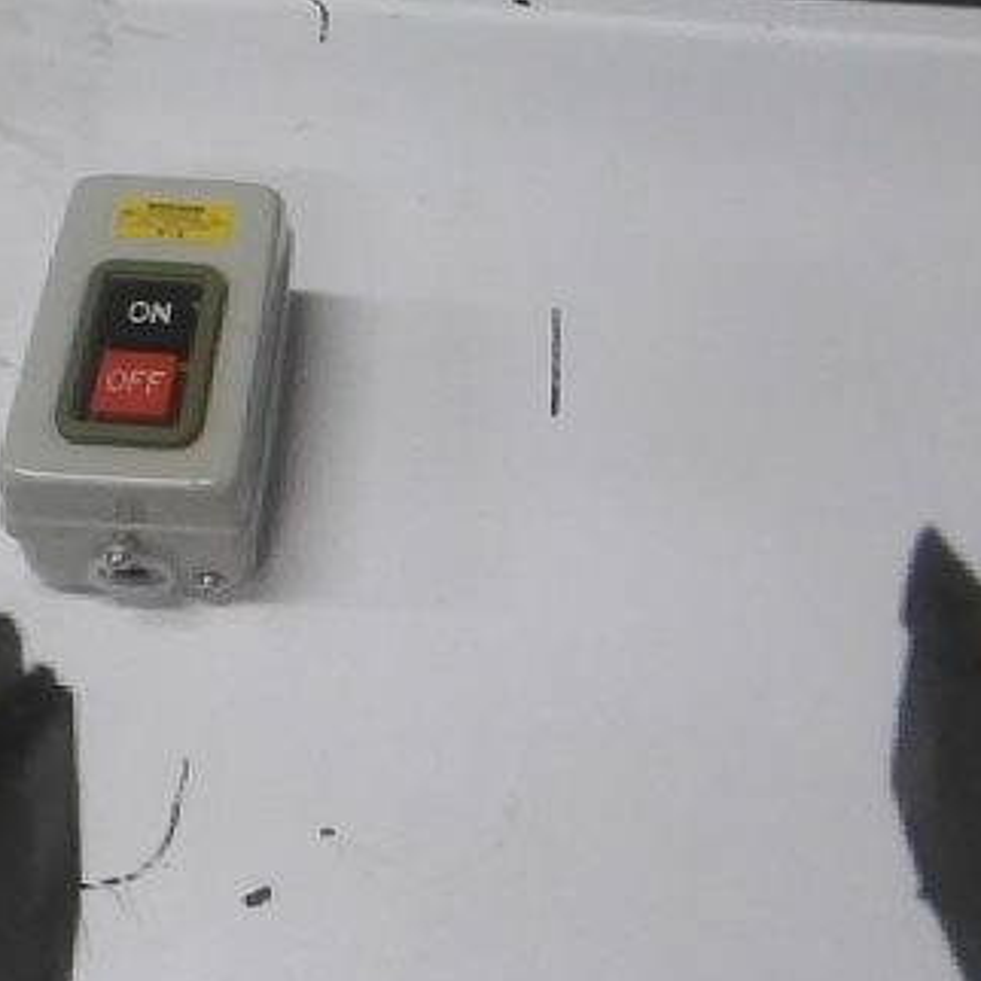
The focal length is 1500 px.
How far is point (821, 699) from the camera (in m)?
0.359
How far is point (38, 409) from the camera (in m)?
0.342
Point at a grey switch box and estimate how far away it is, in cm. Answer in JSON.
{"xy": [138, 449], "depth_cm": 33.6}
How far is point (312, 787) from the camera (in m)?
0.341
